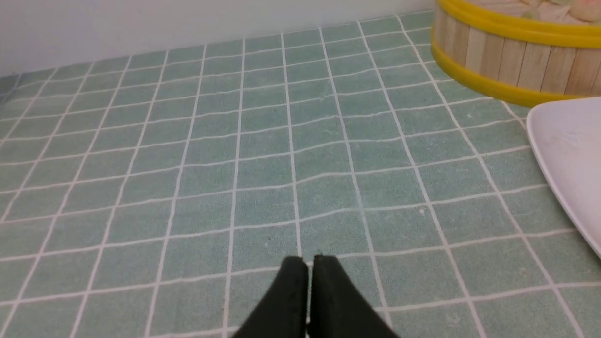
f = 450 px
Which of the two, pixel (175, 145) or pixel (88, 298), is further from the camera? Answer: pixel (175, 145)
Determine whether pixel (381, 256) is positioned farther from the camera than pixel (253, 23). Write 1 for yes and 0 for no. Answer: 0
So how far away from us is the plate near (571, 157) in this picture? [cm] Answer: 32.3 cm
